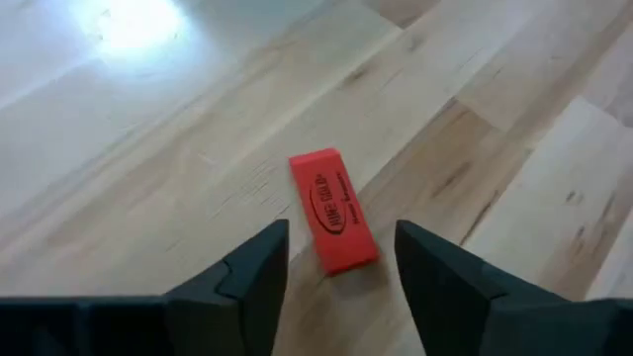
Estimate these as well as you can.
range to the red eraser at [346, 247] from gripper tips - 13 mm
